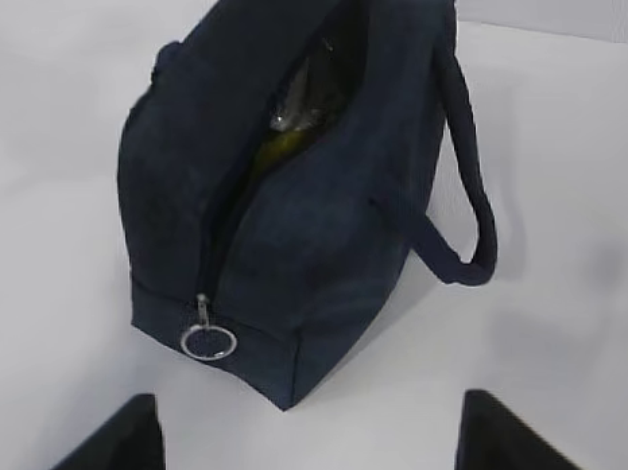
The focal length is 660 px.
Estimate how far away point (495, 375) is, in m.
0.419
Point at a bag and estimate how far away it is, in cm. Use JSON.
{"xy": [279, 144], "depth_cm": 31.7}
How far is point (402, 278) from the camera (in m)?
0.471
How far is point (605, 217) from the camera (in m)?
0.474
